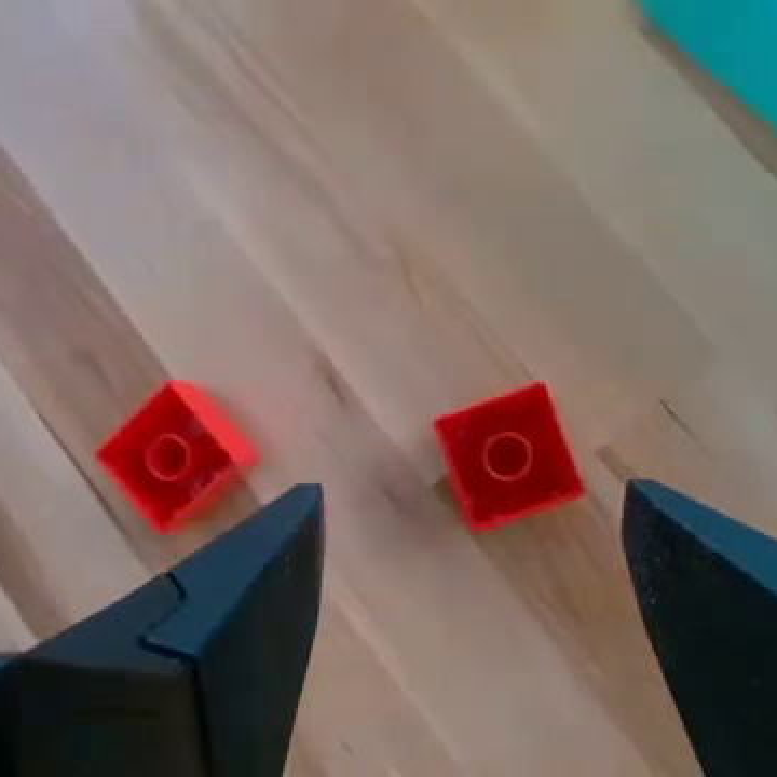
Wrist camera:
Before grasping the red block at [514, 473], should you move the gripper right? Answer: yes
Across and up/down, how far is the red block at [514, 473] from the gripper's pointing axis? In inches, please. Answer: right 0.6 inches and down 1.2 inches
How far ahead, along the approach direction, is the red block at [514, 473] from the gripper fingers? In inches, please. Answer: about 2.9 inches
